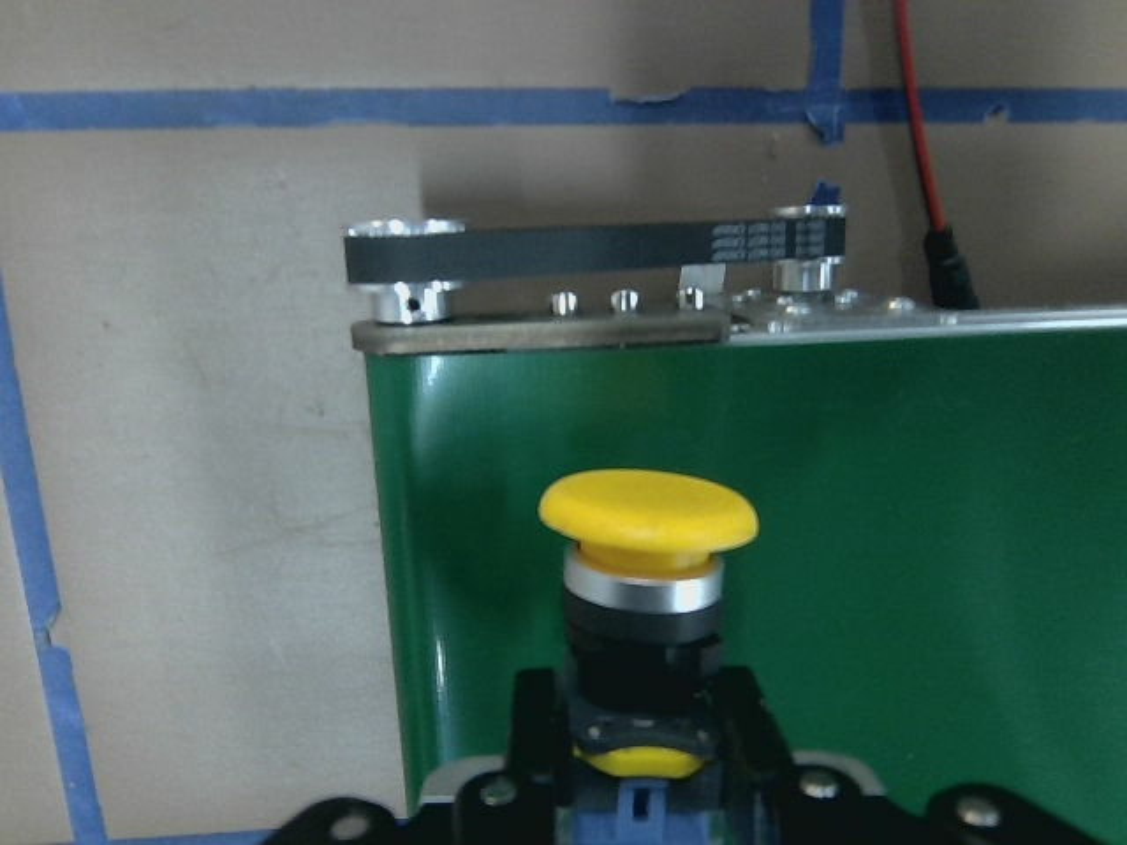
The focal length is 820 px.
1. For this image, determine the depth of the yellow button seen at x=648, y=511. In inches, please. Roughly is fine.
6 inches
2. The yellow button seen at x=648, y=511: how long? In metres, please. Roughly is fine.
0.04 metres
